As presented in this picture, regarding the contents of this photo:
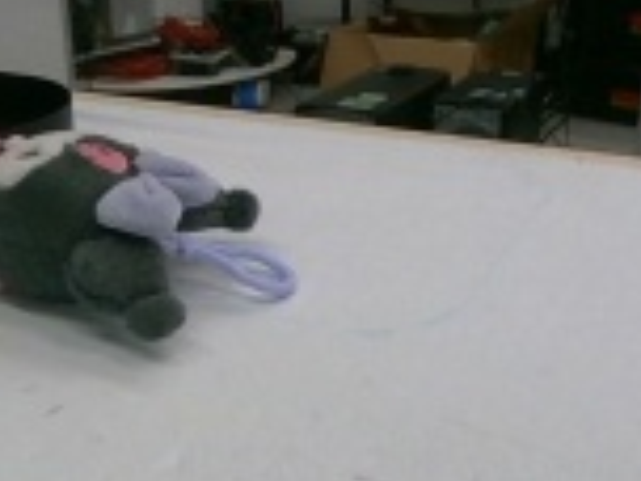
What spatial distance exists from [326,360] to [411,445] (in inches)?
1.83

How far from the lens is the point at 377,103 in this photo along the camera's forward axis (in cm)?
173.8

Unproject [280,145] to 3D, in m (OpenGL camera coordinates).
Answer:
(-0.022, 0.049, -0.475)

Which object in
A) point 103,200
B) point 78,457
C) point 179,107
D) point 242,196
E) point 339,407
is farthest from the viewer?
point 179,107

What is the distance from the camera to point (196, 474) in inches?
8.56

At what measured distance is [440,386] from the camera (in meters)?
0.256

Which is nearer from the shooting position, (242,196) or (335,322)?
(335,322)

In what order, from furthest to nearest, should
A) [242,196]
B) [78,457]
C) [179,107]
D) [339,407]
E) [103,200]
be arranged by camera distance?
[179,107] → [242,196] → [103,200] → [339,407] → [78,457]

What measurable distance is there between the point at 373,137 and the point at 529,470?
0.928 ft

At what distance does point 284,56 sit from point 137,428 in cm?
320.4

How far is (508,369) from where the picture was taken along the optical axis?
0.265 metres

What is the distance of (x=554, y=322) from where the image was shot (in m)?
0.290

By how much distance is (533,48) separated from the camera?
2.856m

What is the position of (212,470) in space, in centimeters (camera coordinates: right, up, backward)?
(-2.6, -5.5, -22.0)

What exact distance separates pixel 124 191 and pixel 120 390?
0.063 meters

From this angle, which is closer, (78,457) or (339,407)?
(78,457)

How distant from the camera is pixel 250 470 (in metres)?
0.220

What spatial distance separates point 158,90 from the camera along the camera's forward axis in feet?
10.067

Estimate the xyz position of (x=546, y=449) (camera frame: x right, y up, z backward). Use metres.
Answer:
(0.054, -0.050, -0.230)

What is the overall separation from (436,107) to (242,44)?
5.525 ft

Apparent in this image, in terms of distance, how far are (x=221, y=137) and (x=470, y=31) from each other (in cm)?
241.1

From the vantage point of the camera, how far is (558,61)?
2897 millimetres

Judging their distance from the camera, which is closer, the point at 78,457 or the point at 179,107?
the point at 78,457
